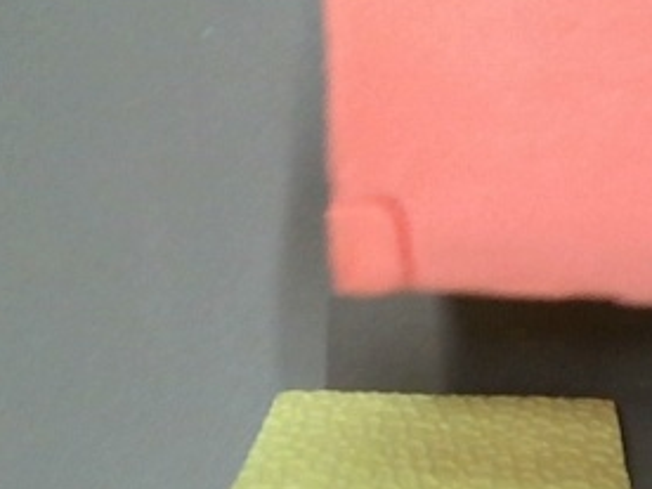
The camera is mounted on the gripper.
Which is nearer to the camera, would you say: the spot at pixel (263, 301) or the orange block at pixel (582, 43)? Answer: Going with the orange block at pixel (582, 43).
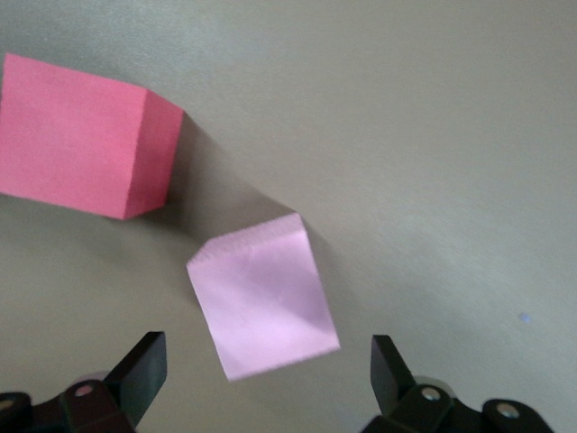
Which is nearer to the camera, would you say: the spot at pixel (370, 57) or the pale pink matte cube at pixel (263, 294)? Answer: Going with the pale pink matte cube at pixel (263, 294).
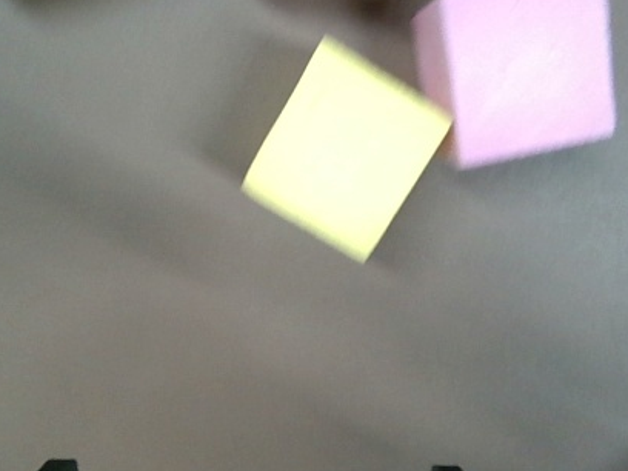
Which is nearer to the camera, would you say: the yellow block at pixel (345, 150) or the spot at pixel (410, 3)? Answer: Going with the yellow block at pixel (345, 150).
